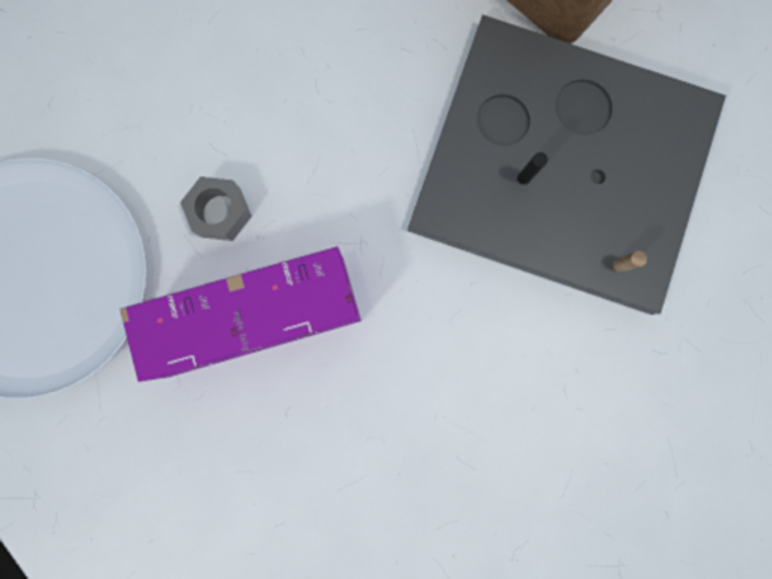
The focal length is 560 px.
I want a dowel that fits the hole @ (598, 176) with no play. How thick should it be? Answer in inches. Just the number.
0.3
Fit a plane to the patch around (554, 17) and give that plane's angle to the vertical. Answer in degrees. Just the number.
0
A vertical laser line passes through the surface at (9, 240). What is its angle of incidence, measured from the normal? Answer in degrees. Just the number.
0
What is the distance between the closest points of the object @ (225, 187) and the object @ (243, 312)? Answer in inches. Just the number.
1.1
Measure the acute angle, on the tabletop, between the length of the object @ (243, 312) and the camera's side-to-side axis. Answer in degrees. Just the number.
16
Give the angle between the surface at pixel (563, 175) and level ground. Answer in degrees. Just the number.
0
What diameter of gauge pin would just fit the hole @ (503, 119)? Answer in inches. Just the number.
1.2
